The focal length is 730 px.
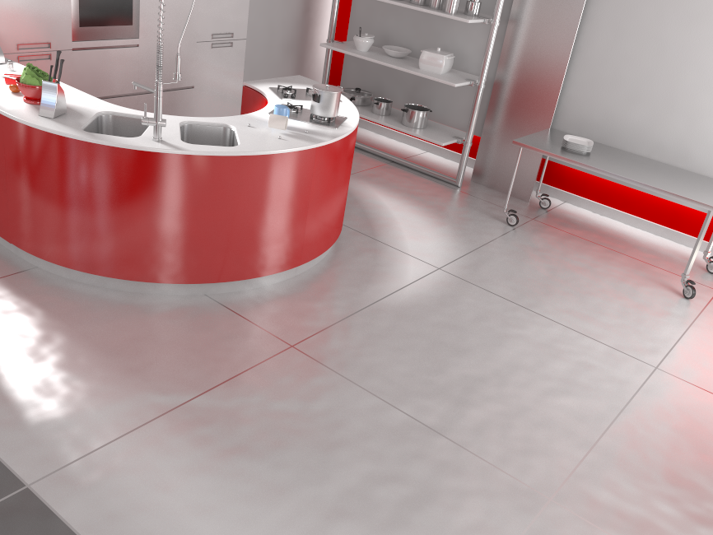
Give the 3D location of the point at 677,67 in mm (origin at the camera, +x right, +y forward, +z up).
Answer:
(2401, 5510, 1502)

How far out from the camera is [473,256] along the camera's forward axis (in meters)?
5.27

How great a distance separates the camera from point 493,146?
653 centimetres

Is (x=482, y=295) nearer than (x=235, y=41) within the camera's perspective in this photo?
Yes

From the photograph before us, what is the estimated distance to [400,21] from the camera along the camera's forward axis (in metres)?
6.83

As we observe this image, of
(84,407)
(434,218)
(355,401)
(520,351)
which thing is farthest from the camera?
(434,218)

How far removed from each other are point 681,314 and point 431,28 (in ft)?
11.1

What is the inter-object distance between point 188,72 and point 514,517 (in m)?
4.78

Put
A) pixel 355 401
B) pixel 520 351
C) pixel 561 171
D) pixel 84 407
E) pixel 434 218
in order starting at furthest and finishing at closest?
1. pixel 561 171
2. pixel 434 218
3. pixel 520 351
4. pixel 355 401
5. pixel 84 407

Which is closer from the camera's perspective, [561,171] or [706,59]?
[706,59]

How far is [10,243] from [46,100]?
903 millimetres

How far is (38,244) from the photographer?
4.07m

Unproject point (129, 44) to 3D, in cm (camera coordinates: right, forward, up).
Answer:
(-179, 574, 177)

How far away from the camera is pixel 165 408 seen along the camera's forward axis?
328cm

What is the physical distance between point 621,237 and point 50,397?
15.1 feet

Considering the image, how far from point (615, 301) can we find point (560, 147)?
1356 mm

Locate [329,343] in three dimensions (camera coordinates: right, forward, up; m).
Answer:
(-0.15, 3.96, -0.41)

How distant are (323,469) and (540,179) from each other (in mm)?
3982

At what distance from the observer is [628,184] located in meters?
5.97

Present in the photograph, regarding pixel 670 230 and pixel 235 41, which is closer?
pixel 670 230

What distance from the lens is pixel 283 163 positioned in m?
4.04

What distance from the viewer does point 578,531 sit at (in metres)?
3.00

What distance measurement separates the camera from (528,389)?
3.86 metres
